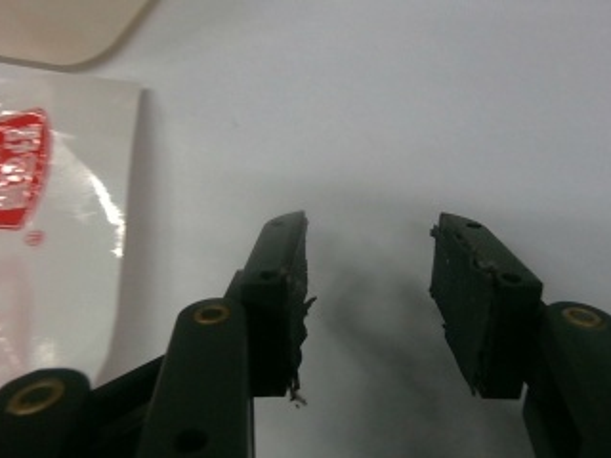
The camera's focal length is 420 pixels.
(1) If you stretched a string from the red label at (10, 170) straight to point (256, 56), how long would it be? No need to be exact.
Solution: 4 inches.
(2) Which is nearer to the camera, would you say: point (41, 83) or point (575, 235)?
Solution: Point (575, 235).
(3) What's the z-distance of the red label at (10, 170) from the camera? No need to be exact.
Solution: 6 inches.
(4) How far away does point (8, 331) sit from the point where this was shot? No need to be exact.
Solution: 5 inches.
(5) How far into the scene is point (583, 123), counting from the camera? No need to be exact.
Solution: 6 inches.
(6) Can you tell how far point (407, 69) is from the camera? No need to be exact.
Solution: 7 inches.
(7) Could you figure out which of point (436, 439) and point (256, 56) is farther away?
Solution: Point (256, 56).
